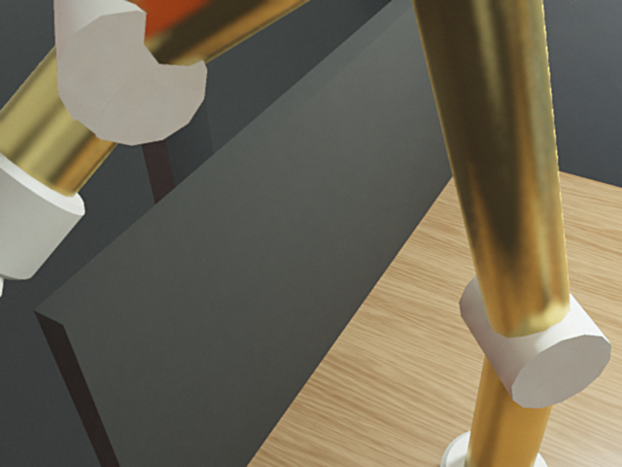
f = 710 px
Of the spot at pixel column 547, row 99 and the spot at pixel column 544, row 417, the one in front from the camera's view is the spot at pixel column 547, row 99.
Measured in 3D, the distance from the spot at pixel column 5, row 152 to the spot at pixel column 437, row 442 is 43.1cm.
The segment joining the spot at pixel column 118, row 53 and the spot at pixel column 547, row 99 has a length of 17.9cm.
